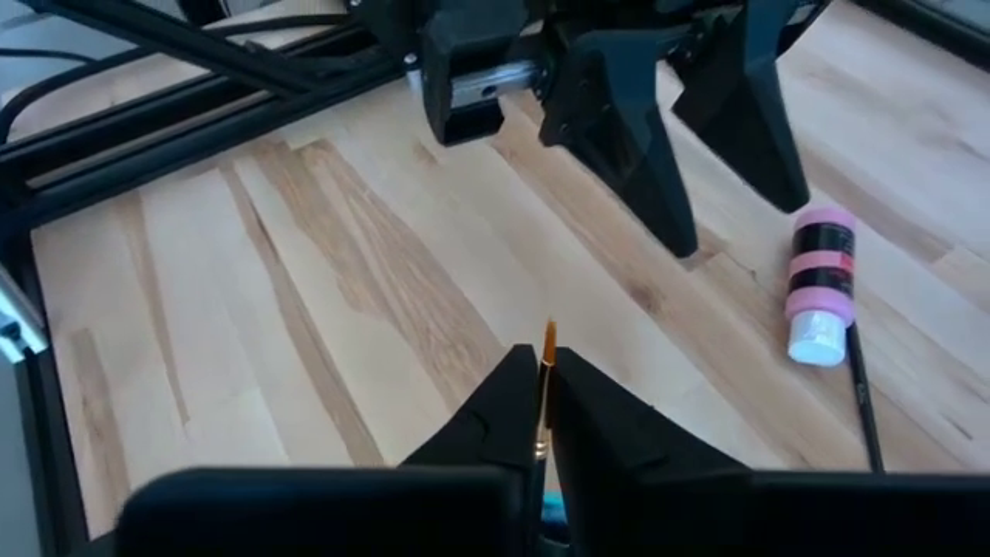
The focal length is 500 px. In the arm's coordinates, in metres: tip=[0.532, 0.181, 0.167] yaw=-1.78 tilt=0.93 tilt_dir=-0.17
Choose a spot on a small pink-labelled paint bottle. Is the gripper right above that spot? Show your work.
Small pink-labelled paint bottle: pixel (820, 311)
Where the gripper would land: (535, 503)
Offset right in the picture: about 0.162 m
Offset up in the picture: about 0.094 m
Picture right, in the arm's axes = (cos(yaw), sin(yaw)) = (cos(-1.78), sin(-1.78)) = (-0.208, -0.978)
Picture up, in the arm's axes = (-sin(yaw), cos(yaw)) = (0.978, -0.208)
Move = offset right * picture right + offset up * picture up = 0.162 * (-0.208, -0.978) + 0.094 * (0.978, -0.208) = (0.058, -0.178) m
Target = tip + move = (0.532, 0.181) + (0.058, -0.178) = (0.590, 0.003) m
Distance to move = sqrt(0.058^2 + (-0.178)^2) = 0.187 m
Lined up (within 0.02 m)? 0.187 >= 0.02, so no
